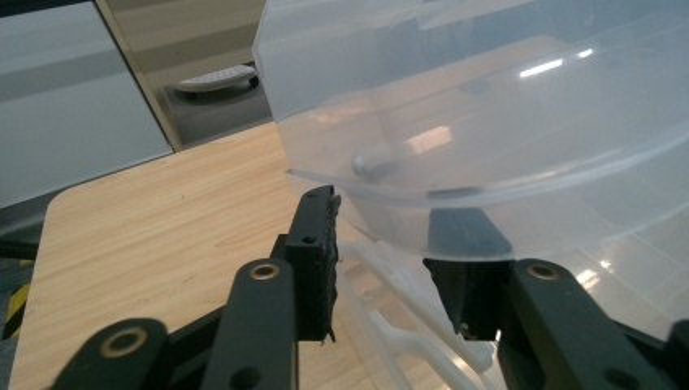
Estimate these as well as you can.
Checking: how far is the surface at (83, 286) from my camera right now, in m? A rough figure will do. Answer in a sentence. Looking through the camera, the surface at (83, 286) is about 0.31 m away.
What's the as-the-crow-flies distance from the surface at (194, 369) to the surface at (218, 88), in m? A rough figure will do. Answer in a sentence. In the real scene, the surface at (194, 369) and the surface at (218, 88) are separated by 1.92 m, point to point.
which one is more distant the surface at (221, 164) or the surface at (194, 369)
Answer in a sentence. Comparing how far the surface at (221, 164) and the surface at (194, 369) are from the camera, the farther is the surface at (221, 164).
For my depth test, please say which of the surface at (7, 103) and the surface at (611, 304) is the farther object. Answer in a sentence. Comparing the surface at (7, 103) with the surface at (611, 304), the object at greater depth is the surface at (7, 103).
